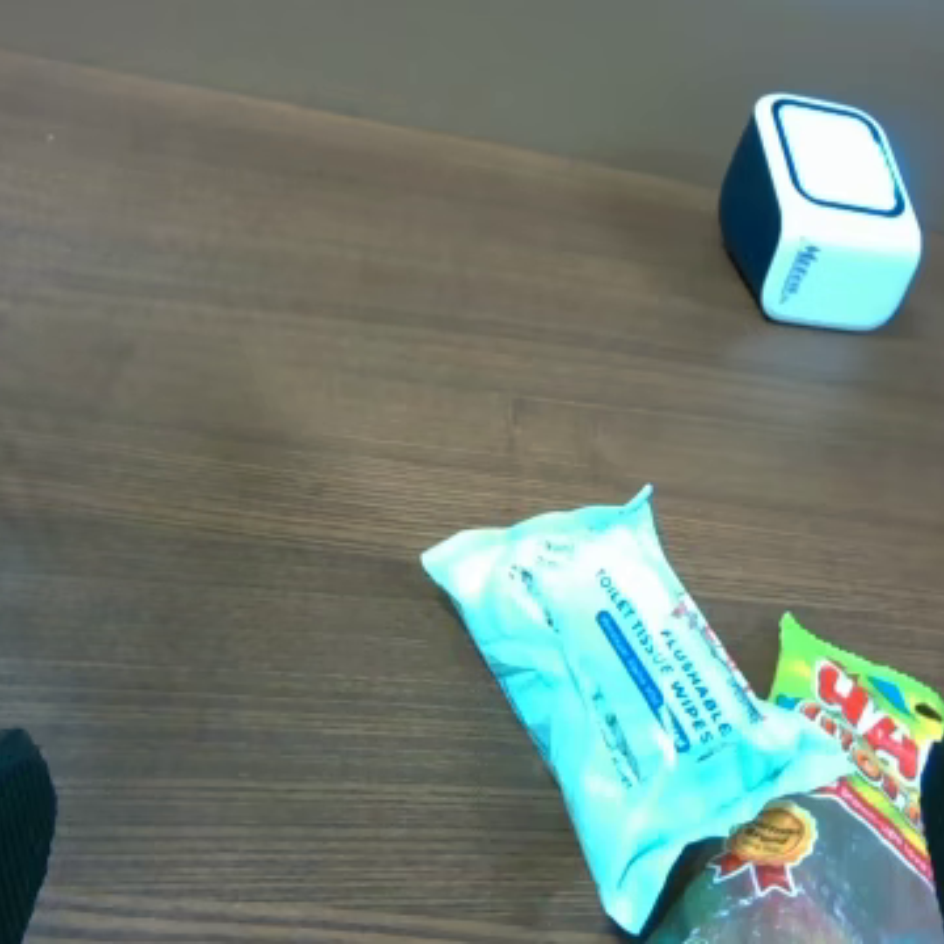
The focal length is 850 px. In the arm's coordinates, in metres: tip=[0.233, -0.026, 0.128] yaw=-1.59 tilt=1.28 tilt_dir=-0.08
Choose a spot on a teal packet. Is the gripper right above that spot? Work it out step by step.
Teal packet: at (675, 751)
Going straight down, the gripper lands: below the image
Error right in the image ≈ 0.071 m
Error up in the image ≈ 0.065 m
Image right, in the arm's axes = (cos(yaw), sin(yaw)) = (cos(-1.59), sin(-1.59)) = (-0.019, -1.000)
Image up, in the arm's axes = (-sin(yaw), cos(yaw)) = (1.000, -0.019)
Move = error right * image right + error up * image up = 0.071 * (-0.019, -1.000) + 0.065 * (1.000, -0.019) = (0.064, -0.072) m
Target = tip + move = (0.233, -0.026) + (0.064, -0.072) = (0.297, -0.098) m
Distance to move = sqrt(0.064^2 + (-0.072)^2) = 0.096 m
Lined up (within 0.02 m)? 0.096 >= 0.02, so no
